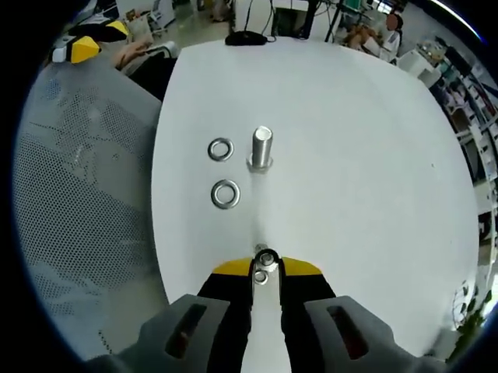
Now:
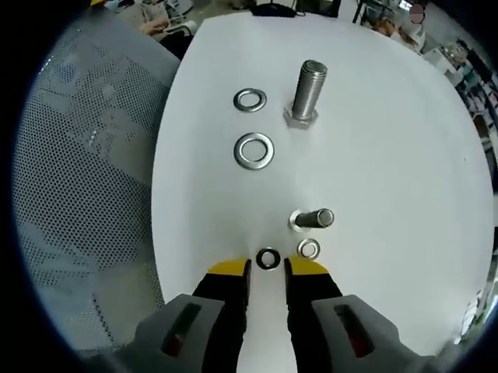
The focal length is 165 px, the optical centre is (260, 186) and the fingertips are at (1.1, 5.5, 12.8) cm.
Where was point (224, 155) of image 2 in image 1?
[204, 199]
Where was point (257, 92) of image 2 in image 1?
[226, 141]
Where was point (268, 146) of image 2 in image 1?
[235, 190]
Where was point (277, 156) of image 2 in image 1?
[243, 197]
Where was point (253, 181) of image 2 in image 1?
[227, 218]
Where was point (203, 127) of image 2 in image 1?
[186, 175]
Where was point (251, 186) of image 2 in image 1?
[226, 222]
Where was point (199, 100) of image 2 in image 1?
[180, 150]
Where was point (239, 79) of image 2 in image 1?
[211, 128]
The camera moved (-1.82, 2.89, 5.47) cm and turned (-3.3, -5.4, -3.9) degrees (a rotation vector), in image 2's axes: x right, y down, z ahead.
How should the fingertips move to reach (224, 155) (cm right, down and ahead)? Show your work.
Same point in image 1: (204, 199)
Lens distortion: too large to triangulate
Depth ≈ 14.9 cm
Right of the camera ≈ -3.4 cm
Down from the camera ≈ -3.0 cm
Offset = (right, down, depth) - fingertips = (-3.4, -3.0, 14.9) - (1.1, 5.5, 12.8) = (-4.5, -8.5, 2.1) cm
Would the fingertips close on that exact spot? no
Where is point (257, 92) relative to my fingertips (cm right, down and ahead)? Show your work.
Same point in image 1: (226, 141)
Lens distortion: too large to triangulate
Depth ≈ 16.5 cm
Right of the camera ≈ -0.3 cm
Down from the camera ≈ -10.8 cm
Offset = (right, down, depth) - fingertips = (-0.3, -10.8, 16.5) - (1.1, 5.5, 12.8) = (-1.4, -16.3, 3.7) cm
Would the fingertips close on that exact spot? no
